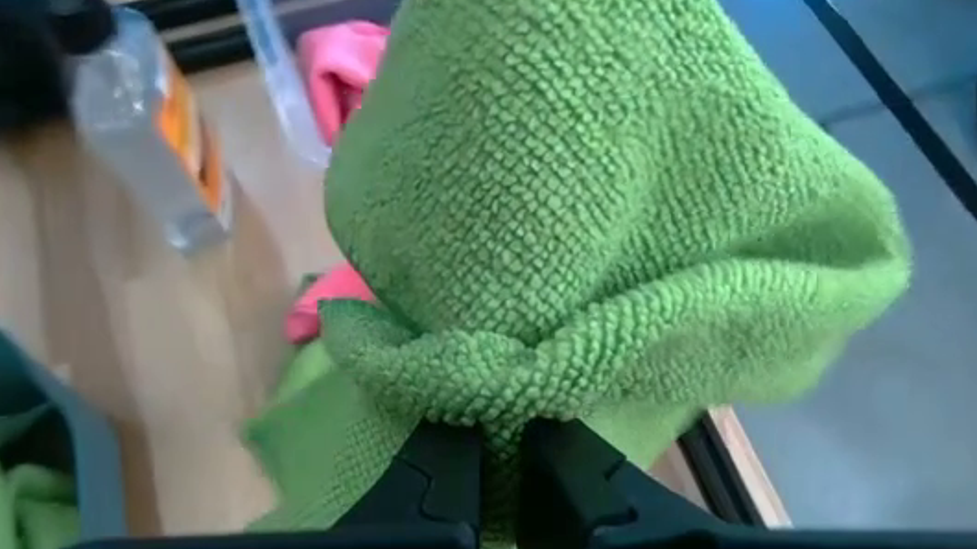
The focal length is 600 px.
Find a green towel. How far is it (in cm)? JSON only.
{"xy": [622, 240], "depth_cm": 9.2}
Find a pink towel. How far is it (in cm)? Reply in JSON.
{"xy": [343, 48], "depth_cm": 39.3}
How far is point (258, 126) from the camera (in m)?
0.47
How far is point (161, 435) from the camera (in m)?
0.38
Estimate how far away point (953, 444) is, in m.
1.24
